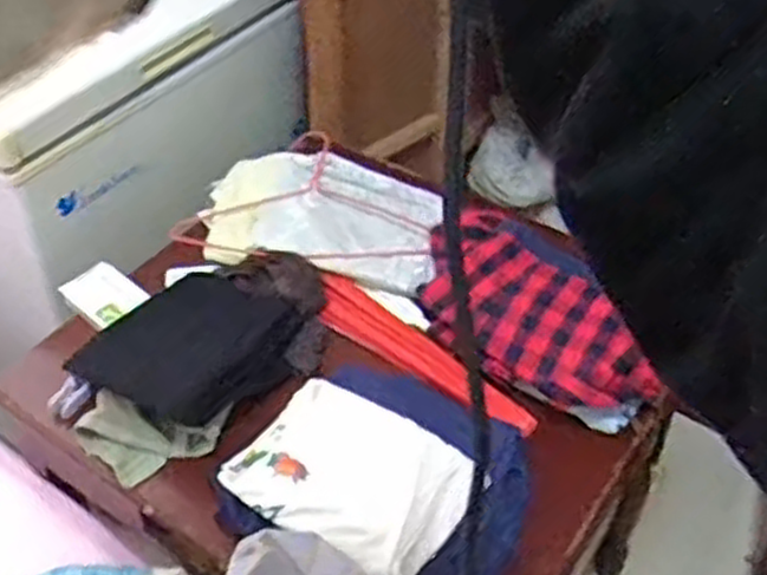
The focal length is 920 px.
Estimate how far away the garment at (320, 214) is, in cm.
125.3
